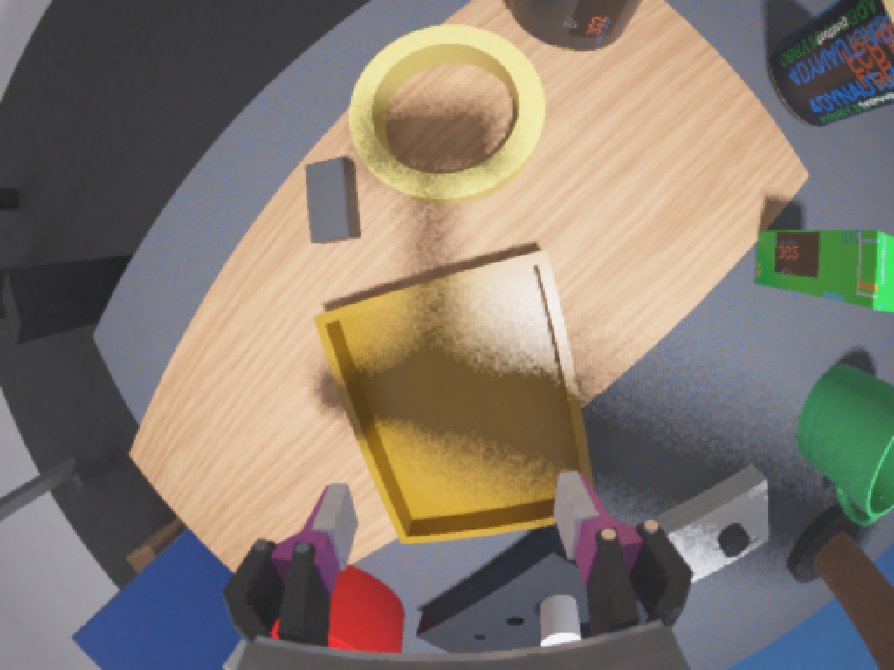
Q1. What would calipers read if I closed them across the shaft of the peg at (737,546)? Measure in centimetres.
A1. 2.2

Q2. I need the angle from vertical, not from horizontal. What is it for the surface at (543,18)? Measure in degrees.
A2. 2

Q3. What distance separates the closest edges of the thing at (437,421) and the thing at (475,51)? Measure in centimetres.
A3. 3.5

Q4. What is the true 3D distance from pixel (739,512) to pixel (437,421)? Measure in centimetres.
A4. 22.3

